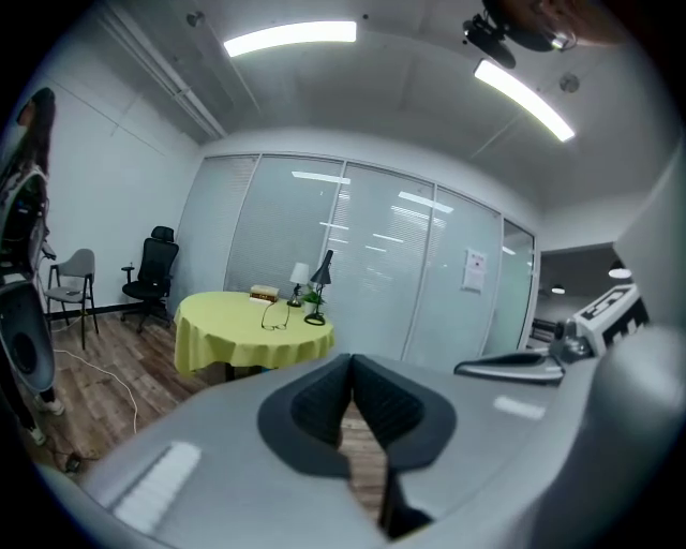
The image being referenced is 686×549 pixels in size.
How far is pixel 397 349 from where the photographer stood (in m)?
1.646

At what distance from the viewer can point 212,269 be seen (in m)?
1.636

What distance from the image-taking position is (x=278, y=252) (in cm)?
165.6

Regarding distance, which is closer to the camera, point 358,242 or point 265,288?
point 265,288

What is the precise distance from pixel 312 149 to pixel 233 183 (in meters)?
1.099

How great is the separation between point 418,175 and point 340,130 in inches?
45.64

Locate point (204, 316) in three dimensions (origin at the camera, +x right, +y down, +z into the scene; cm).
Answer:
(-71.1, 22.0, 64.1)

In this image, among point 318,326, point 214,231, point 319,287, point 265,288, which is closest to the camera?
point 318,326

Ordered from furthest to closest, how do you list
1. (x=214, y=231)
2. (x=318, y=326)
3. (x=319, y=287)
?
(x=214, y=231)
(x=319, y=287)
(x=318, y=326)

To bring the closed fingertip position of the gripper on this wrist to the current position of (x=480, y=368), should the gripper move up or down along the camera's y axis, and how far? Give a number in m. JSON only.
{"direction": "down", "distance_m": 0.033}

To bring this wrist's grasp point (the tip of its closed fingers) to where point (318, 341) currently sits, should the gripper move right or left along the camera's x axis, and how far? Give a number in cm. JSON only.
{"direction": "left", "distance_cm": 15.3}

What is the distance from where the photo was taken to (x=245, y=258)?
5.412 feet

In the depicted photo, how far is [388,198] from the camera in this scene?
5.504 ft

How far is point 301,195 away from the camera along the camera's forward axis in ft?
5.492

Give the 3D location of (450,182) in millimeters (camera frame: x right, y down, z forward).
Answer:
(1323, -1147, 1687)

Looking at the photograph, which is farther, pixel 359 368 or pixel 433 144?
pixel 433 144

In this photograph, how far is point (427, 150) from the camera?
5.535 ft

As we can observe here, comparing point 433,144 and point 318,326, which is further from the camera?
point 433,144

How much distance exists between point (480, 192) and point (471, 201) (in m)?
0.274

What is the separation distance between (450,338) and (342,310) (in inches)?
52.59

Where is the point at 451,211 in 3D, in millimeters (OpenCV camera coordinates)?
(1267, -738, 1678)

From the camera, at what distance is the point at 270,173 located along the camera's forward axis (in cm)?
167.7

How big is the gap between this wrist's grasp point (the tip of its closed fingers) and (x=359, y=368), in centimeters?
1.7

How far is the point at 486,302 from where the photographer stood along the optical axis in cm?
166.0

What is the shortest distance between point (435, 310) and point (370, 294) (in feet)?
2.545

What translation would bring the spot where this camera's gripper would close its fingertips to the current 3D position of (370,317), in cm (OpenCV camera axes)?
(24.3, 41.9, 154.0)

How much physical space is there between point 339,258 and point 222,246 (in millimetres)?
1418
